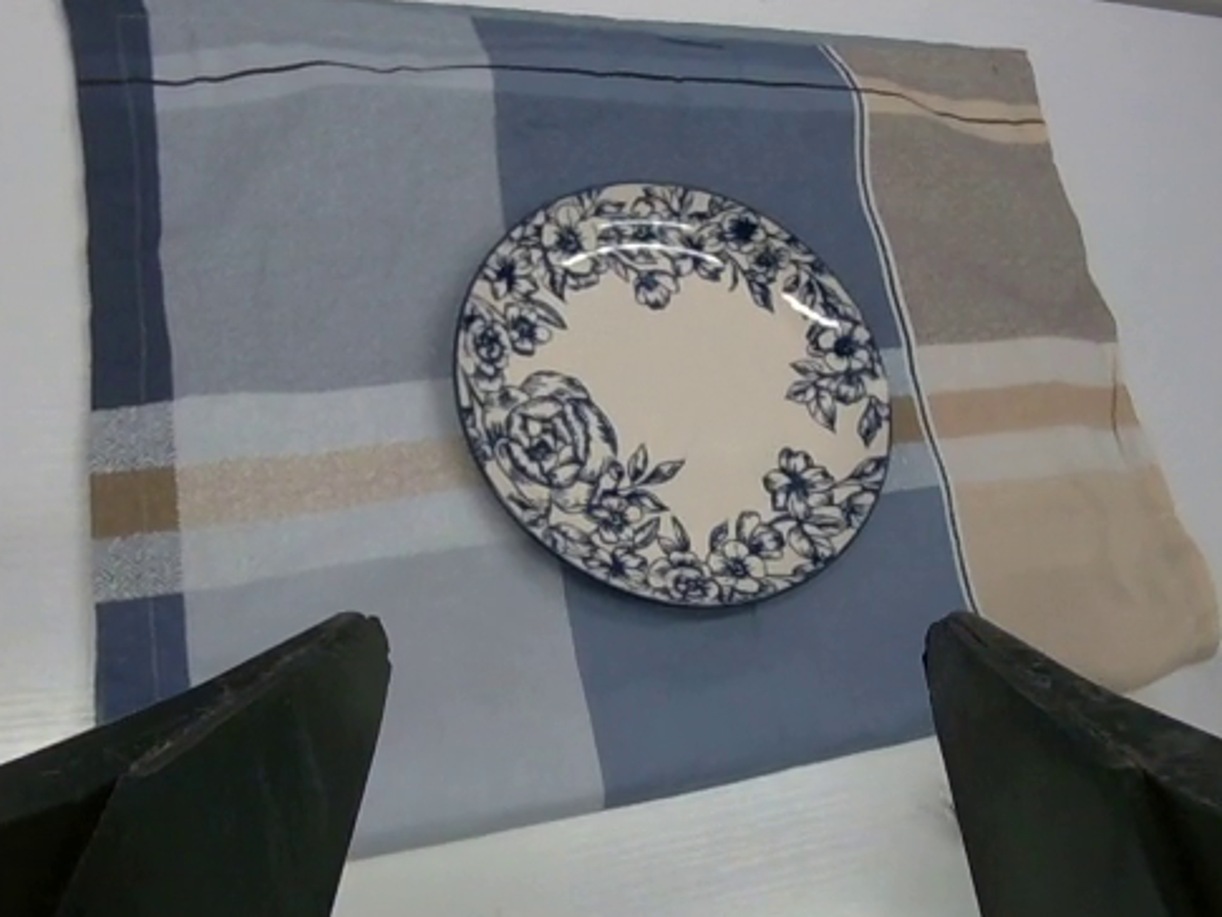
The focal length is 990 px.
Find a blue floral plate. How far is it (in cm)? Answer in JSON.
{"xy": [673, 394], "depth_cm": 47.3}
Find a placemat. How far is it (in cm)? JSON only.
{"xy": [311, 165], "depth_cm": 44.4}
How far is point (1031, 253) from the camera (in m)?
0.58
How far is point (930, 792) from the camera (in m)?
0.47
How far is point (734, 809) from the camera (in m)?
0.43
